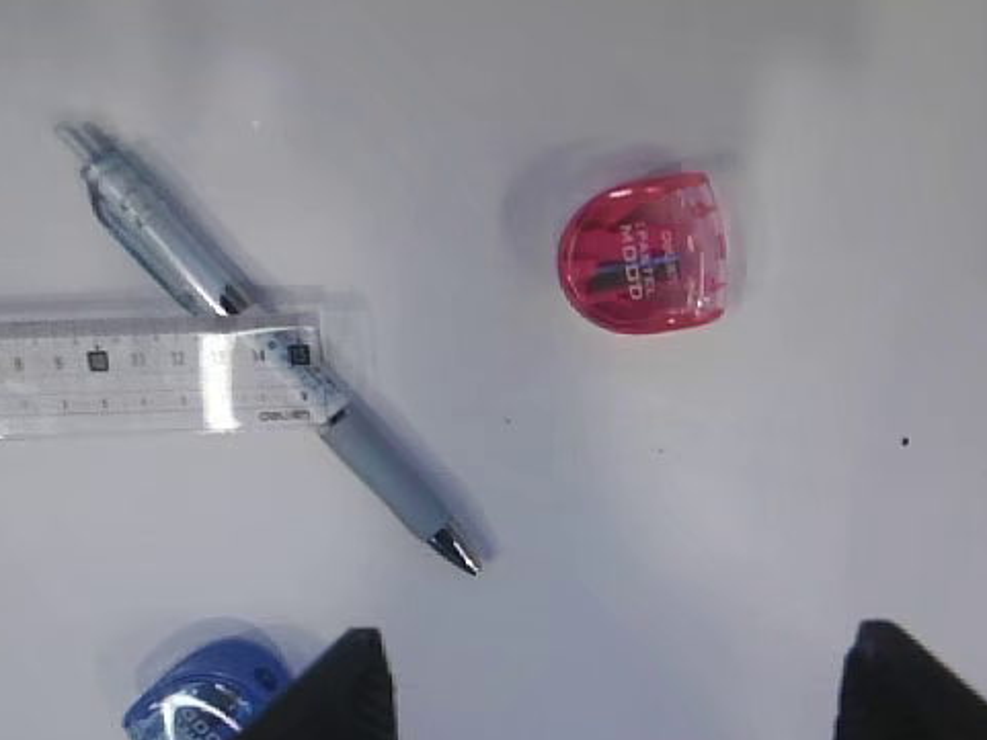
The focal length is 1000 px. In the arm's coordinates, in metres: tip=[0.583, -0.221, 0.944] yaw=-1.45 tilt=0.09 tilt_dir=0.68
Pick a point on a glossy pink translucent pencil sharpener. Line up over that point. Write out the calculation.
Glossy pink translucent pencil sharpener: pixel (641, 261)
Going straight down, the gripper lands at: (627, 346)
Gap right in the picture ≈ 0.003 m
Gap up in the picture ≈ 0.024 m
Picture right, in the arm's axes = (cos(yaw), sin(yaw)) = (cos(-1.45), sin(-1.45)) = (0.121, -0.993)
Picture up, in the arm's axes = (-sin(yaw), cos(yaw)) = (0.993, 0.121)
Move = gap right × picture right + gap up × picture up = 0.003 × (0.121, -0.993) + 0.024 × (0.993, 0.121) = (0.024, 0.000) m
Target = tip + move = (0.583, -0.221) + (0.024, 0.000) = (0.607, -0.221) m
Distance to move = √(0.024² + 0.000²) = 0.024 m
Lined up before moving (within 0.02 m)? 0.024 ≥ 0.02, so no
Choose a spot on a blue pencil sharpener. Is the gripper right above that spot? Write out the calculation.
Blue pencil sharpener: pixel (220, 687)
Going straight down, the gripper lands at: (627, 346)
Gap right in the picture ≈ -0.106 m
Gap up in the picture ≈ -0.086 m
Picture right, in the arm's axes = (cos(yaw), sin(yaw)) = (cos(-1.45), sin(-1.45)) = (0.121, -0.993)
Picture up, in the arm's axes = (-sin(yaw), cos(yaw)) = (0.993, 0.121)
Move = gap right × picture right + gap up × picture up = -0.106 × (0.121, -0.993) + (-0.086) × (0.993, 0.121) = (-0.098, 0.095) m
Target = tip + move = (0.583, -0.221) + (-0.098, 0.095) = (0.485, -0.126) m
Distance to move = √((-0.098)² + 0.095²) = 0.136 m
Lined up (within 0.02 m)? 0.136 ≥ 0.02, so no
